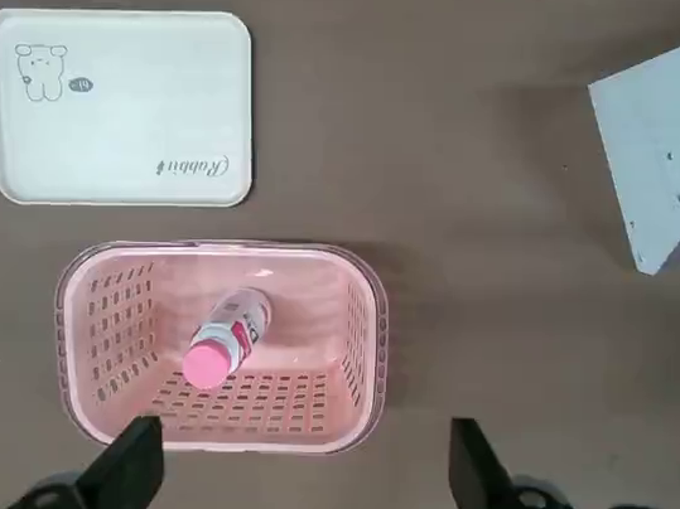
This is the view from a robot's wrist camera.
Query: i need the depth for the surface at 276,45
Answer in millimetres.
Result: approximately 573 mm
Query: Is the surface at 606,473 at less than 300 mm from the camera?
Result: no
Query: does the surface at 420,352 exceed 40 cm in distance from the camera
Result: yes
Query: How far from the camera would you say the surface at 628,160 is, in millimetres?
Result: approximately 553 mm
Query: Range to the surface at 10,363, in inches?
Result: approximately 24.3 in
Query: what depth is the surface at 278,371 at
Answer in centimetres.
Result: approximately 61.0 cm
